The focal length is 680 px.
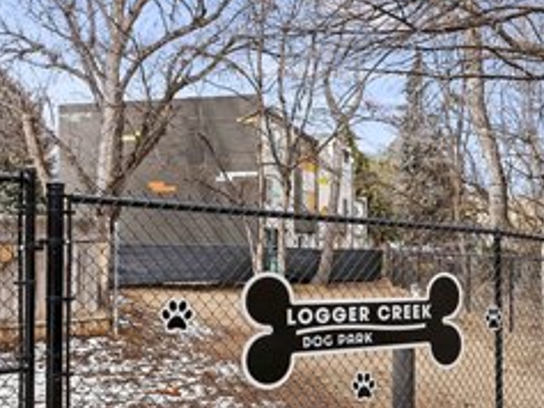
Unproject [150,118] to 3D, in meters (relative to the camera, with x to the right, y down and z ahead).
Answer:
(-2.24, -1.58, 13.08)

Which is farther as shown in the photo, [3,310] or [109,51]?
[109,51]

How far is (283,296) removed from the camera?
309 centimetres

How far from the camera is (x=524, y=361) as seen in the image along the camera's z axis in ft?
26.0

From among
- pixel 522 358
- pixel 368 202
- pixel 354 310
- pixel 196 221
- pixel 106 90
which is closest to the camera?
pixel 354 310

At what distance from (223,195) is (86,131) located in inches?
185

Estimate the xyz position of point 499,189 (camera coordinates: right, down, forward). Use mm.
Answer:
(3729, -234, 10947)

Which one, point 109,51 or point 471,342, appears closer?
point 471,342

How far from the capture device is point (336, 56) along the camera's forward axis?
6541mm

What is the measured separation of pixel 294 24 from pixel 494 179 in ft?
18.7

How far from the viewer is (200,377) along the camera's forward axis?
6355mm

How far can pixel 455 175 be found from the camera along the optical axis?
14583 millimetres

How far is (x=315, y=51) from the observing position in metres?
6.76

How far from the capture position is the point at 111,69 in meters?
11.5

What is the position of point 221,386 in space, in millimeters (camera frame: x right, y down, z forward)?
(-443, 1656, 6124)

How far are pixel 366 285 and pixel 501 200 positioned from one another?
704 centimetres

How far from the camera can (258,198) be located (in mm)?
19015

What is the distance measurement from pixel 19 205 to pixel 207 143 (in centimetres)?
1640

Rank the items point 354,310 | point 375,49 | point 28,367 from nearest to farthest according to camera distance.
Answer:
point 28,367, point 354,310, point 375,49

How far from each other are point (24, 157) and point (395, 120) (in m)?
9.00

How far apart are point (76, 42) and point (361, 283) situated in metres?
9.32

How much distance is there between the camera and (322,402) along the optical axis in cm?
561

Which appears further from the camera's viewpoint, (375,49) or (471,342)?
(471,342)
